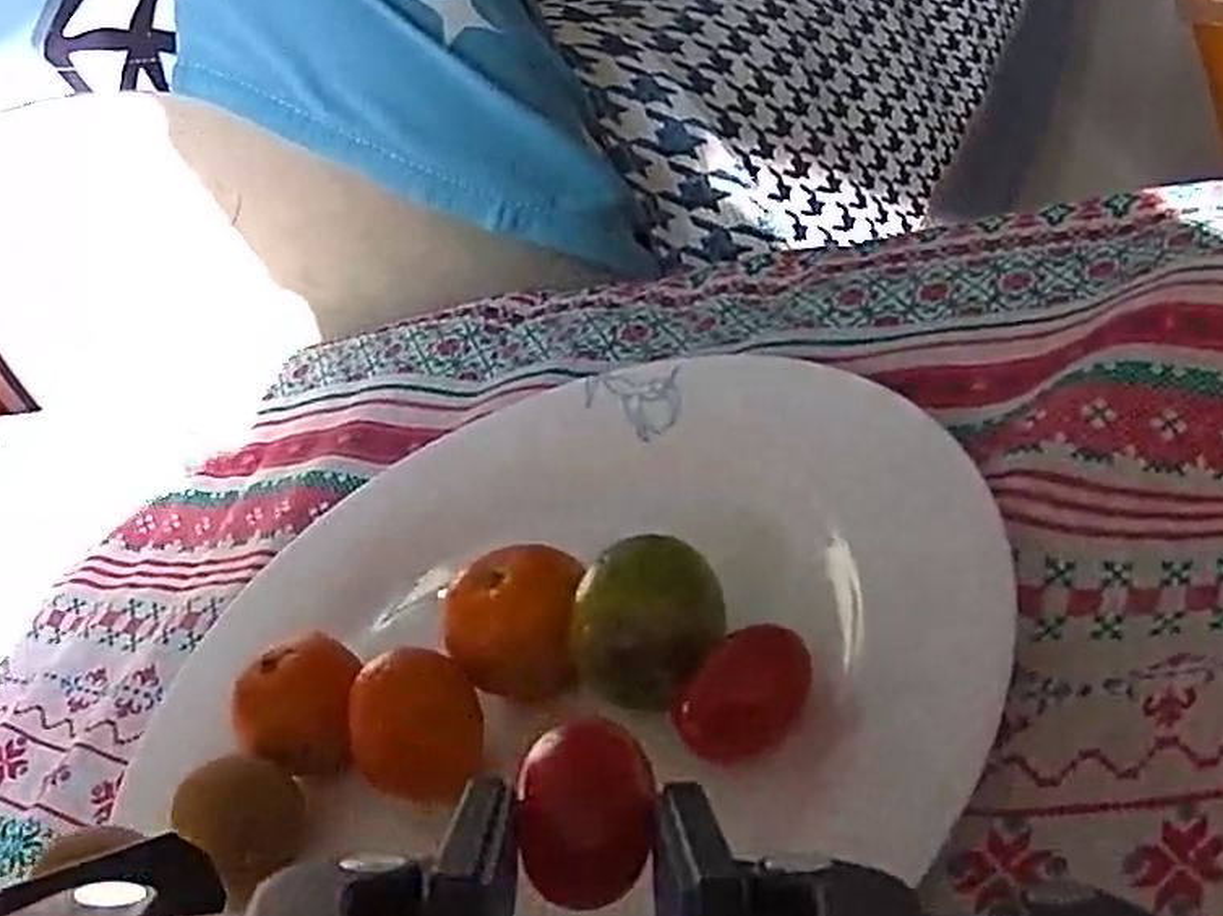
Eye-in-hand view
In reality, the red tomato seen at (742, 706) is 2.7 cm wide.
The red tomato seen at (742, 706) lies at roughly 20.5 cm from the camera.
